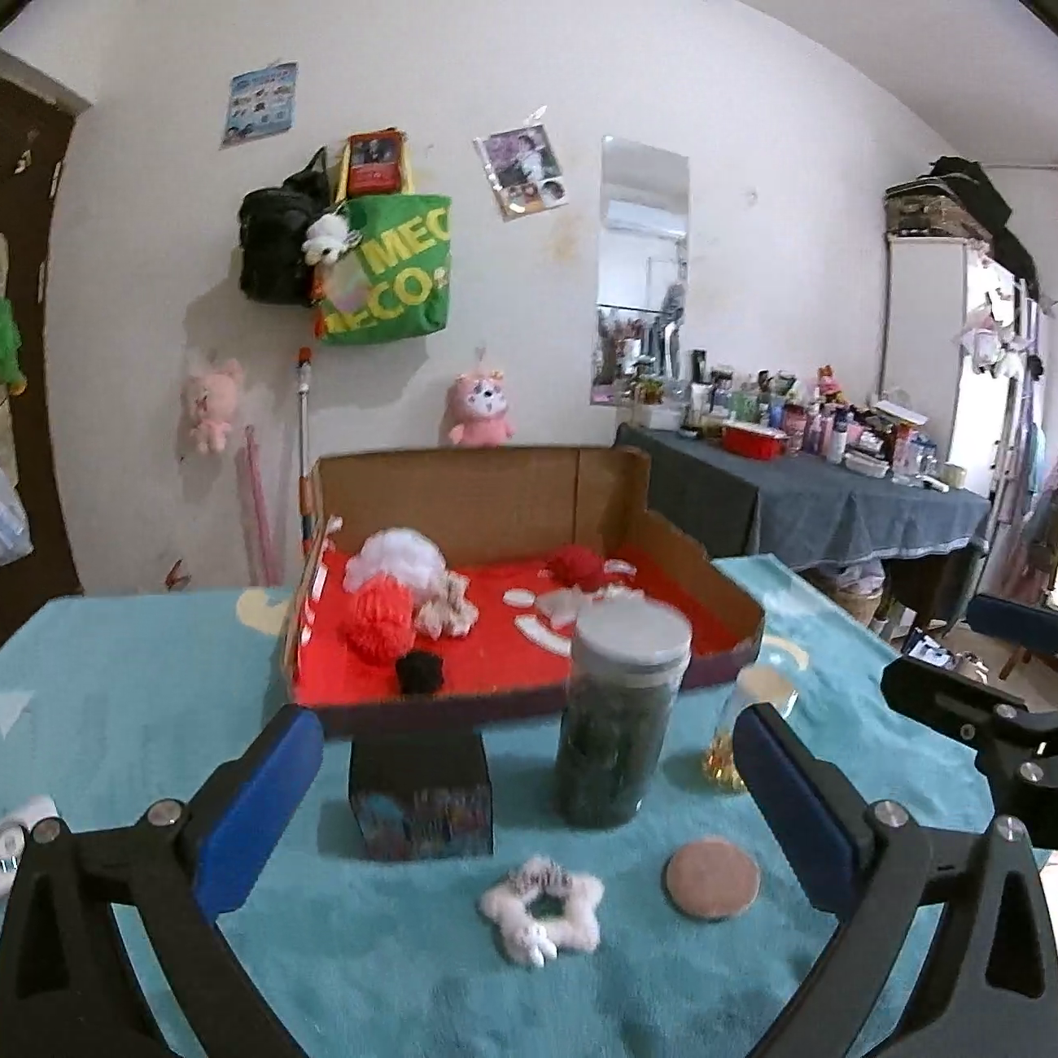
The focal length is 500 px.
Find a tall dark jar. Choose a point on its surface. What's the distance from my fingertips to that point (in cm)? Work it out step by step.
Where the fingertips would meet: pixel (525, 695), depth ~ 13.1 cm
Tall dark jar: pixel (622, 725), depth ~ 22.4 cm
Forward = object depth - fingertip depth = 22.4 - 13.1 = 9.3 cm
Right of the fingertips ~ 4.5 cm
Down from the fingertips ~ 4.1 cm
Total distance = sqrt(forward**2 + right**2 + down**2) = sqrt(9.3**2 + 4.5**2 + 4.1**2) = 11.1 cm
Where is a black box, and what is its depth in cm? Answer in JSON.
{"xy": [420, 798], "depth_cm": 20.8}
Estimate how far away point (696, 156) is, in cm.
112.4
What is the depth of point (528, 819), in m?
0.265
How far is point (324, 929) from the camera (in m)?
0.184
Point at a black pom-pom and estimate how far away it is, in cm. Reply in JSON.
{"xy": [420, 672], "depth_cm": 34.2}
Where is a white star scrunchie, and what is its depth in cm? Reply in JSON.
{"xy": [540, 904], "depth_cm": 20.3}
